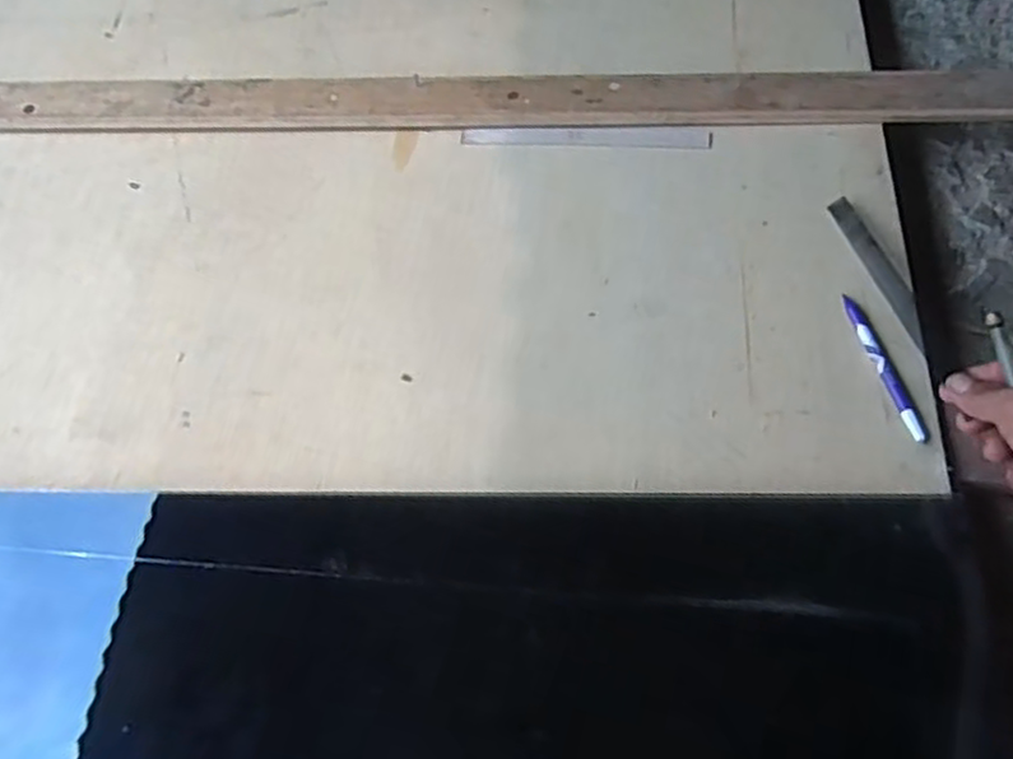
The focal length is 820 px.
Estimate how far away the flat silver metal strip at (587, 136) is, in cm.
75.4
